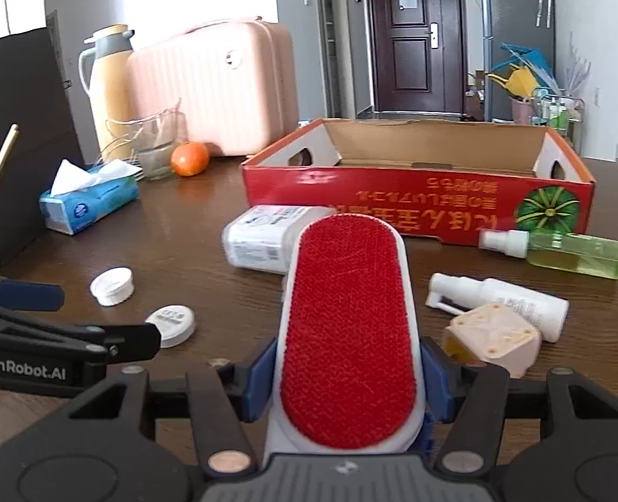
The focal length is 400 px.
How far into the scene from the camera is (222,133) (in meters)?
0.65

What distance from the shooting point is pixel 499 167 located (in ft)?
1.60

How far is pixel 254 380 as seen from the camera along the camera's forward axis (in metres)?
0.10

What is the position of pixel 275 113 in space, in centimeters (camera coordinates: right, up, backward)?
(-5.8, 22.5, -62.9)

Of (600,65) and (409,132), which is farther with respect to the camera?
(600,65)

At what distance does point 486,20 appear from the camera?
2.37 metres

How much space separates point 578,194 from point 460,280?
135mm

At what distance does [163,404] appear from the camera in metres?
0.09

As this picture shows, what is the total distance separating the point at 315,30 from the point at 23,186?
3.27m

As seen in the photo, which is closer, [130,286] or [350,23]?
[130,286]

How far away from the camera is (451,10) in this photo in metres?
3.75

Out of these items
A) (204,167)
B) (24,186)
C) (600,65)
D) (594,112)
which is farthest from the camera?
(594,112)

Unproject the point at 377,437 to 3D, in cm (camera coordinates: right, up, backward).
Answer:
(1.8, -5.2, -10.1)

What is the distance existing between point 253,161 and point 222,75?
288 mm

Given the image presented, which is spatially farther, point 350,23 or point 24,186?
point 350,23

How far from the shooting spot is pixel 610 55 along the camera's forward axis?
1143 mm

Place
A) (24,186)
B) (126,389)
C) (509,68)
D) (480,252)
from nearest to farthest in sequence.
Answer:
(126,389)
(480,252)
(24,186)
(509,68)

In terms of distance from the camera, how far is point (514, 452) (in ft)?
0.52

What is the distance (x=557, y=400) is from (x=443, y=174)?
0.862 feet

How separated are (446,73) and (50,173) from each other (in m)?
4.59

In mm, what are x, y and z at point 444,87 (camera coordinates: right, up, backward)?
(1573, 1955, -4251)

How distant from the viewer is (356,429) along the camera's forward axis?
104 millimetres

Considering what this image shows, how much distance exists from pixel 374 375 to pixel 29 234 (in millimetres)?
579
